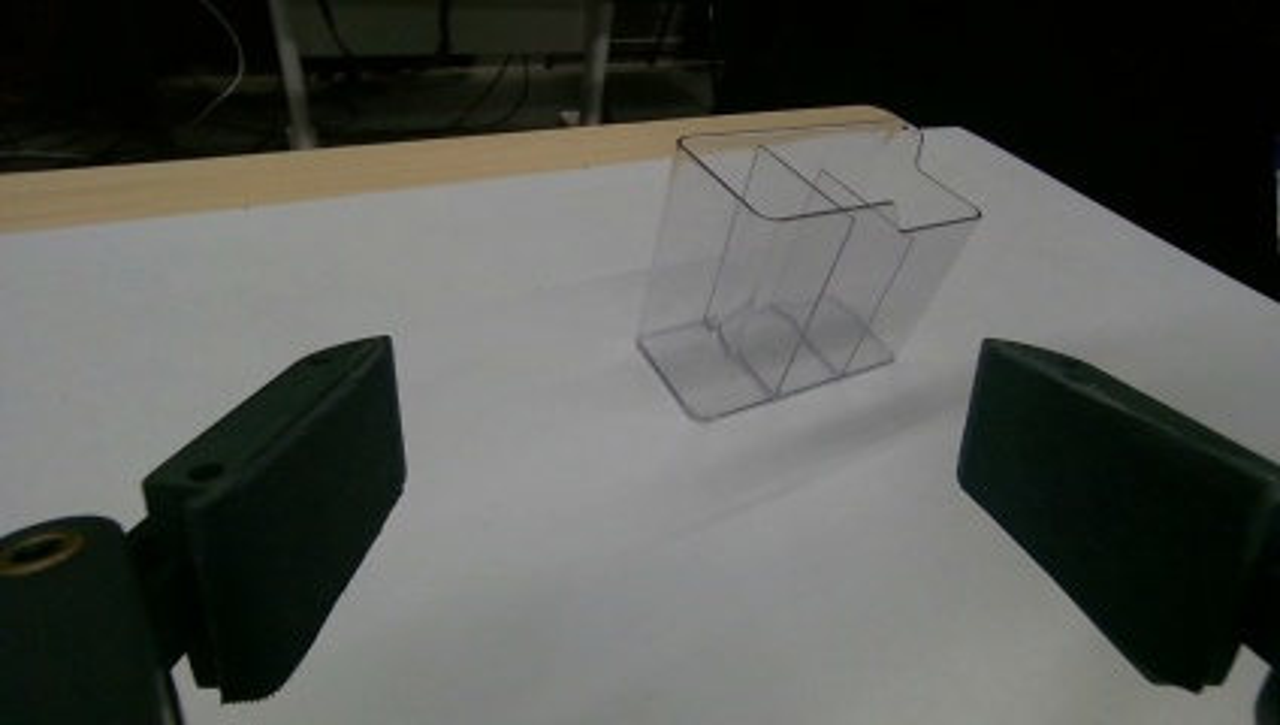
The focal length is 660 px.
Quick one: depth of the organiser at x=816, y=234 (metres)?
0.228
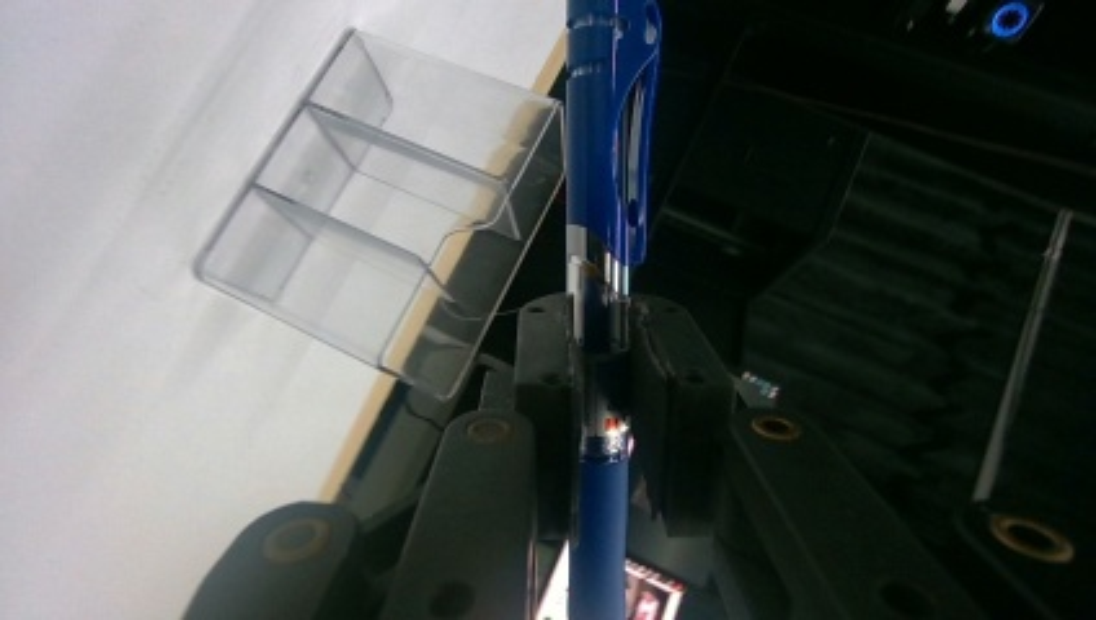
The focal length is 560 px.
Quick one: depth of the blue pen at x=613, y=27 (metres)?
0.083
